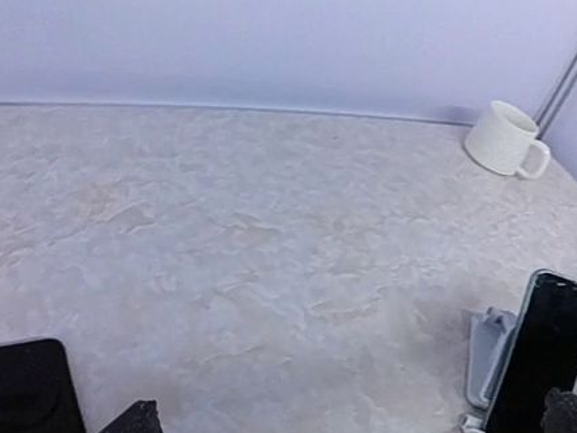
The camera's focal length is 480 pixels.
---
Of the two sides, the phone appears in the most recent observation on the left.
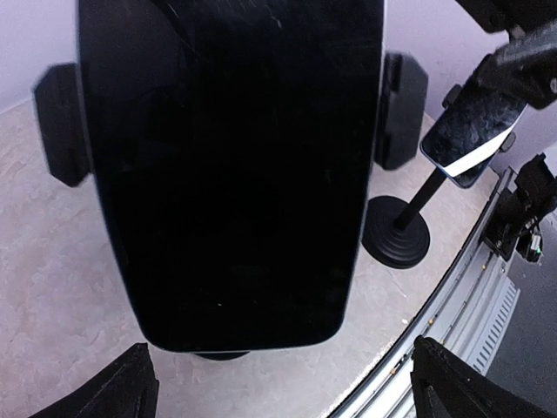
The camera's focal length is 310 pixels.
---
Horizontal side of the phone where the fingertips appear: left
